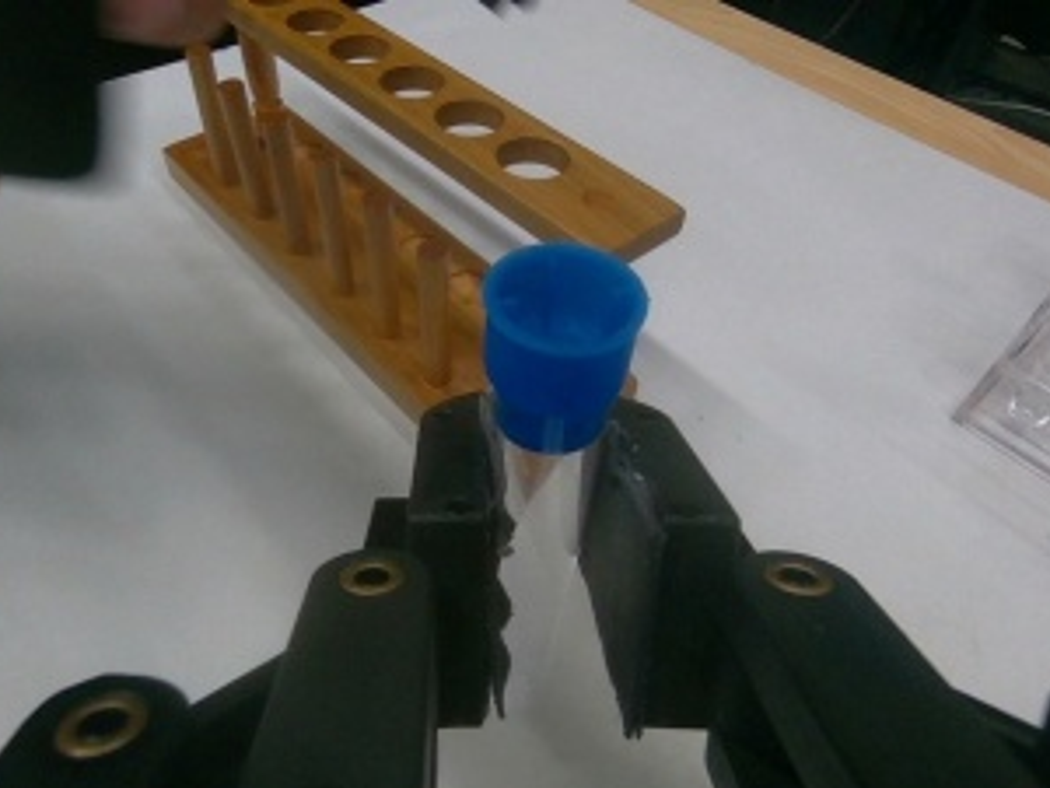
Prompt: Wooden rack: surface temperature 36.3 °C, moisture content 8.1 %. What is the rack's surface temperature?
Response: 36.3 °C

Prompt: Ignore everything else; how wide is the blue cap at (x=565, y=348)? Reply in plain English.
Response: About 1.3cm across.

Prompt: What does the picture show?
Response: A black robotic gripper holds a clear tube with a blue cap near a wooden test tube rack on a white surface.

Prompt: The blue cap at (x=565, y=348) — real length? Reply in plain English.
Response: 2.0cm end to end.

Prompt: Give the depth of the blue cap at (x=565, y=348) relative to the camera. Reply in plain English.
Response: Somewhere near 6.2cm.

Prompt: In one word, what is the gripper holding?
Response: Tube

